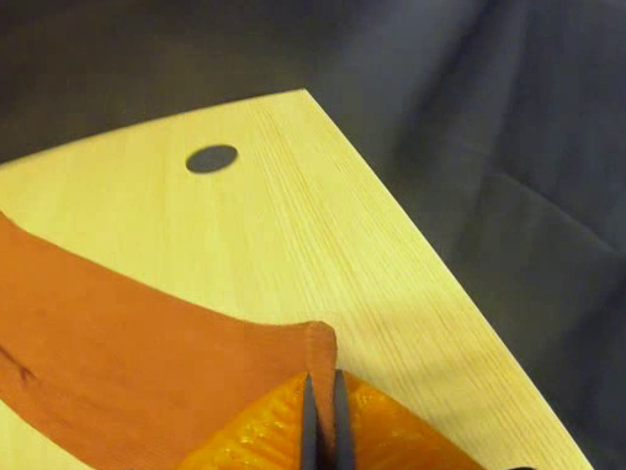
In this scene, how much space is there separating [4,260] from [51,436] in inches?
7.62

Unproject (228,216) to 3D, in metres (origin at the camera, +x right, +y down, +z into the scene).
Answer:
(-0.069, -0.017, 0.319)

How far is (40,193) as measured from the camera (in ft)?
1.23

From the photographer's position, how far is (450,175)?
2.195 ft

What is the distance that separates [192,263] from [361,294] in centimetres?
12.3

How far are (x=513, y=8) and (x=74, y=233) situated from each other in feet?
2.17

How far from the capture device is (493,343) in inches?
8.39

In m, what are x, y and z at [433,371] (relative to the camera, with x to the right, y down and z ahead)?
(0.067, 0.088, 0.204)

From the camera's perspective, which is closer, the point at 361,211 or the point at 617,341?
the point at 361,211

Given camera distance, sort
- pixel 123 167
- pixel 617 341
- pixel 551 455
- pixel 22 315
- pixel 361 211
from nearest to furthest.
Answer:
1. pixel 551 455
2. pixel 22 315
3. pixel 361 211
4. pixel 123 167
5. pixel 617 341

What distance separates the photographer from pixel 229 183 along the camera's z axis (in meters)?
0.36

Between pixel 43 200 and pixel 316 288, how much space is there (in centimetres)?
32.6

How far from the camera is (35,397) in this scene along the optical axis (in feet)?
0.59

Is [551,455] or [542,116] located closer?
[551,455]

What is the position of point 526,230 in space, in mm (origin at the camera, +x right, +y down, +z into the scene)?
(355, -5, 591)

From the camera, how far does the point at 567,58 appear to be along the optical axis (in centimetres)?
43.4

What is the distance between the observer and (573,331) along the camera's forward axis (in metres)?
0.54

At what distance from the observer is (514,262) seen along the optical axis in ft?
2.06

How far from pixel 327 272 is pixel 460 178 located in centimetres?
49.0

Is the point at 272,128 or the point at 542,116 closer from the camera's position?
the point at 272,128

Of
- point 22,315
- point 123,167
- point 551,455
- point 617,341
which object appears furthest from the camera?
point 617,341

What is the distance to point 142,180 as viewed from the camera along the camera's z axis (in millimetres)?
372

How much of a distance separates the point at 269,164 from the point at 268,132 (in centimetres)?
7.6
